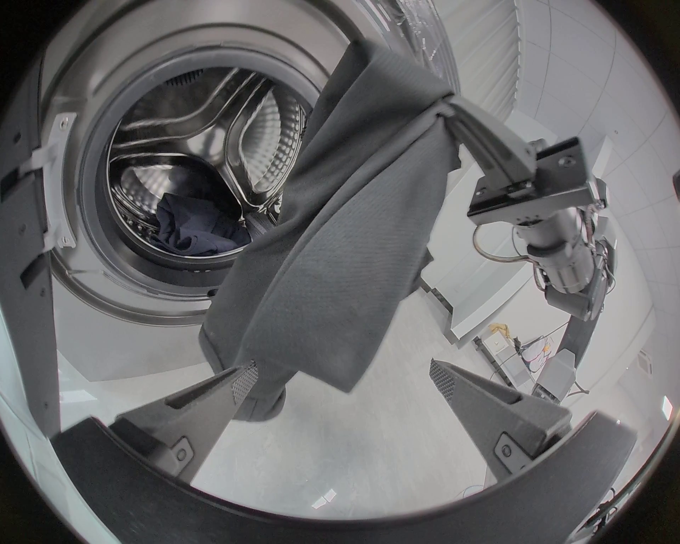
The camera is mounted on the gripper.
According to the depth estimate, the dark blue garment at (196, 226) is 322 millimetres from the camera.
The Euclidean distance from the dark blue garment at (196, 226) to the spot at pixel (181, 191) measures 120 millimetres.
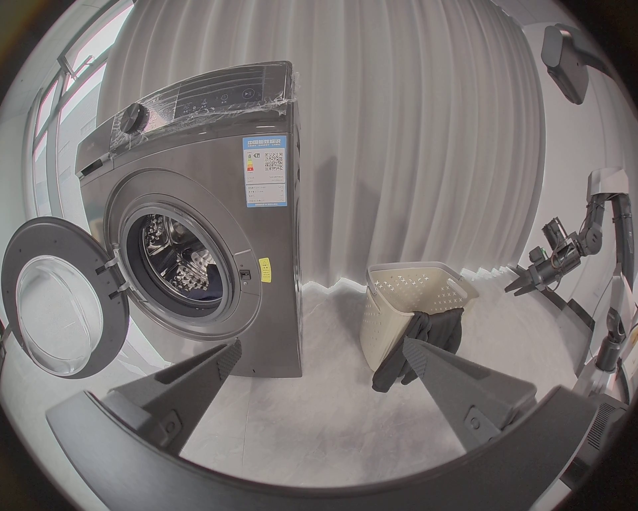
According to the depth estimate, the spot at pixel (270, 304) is 364 millimetres from the camera.
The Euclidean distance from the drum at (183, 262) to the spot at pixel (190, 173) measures 563 millimetres.
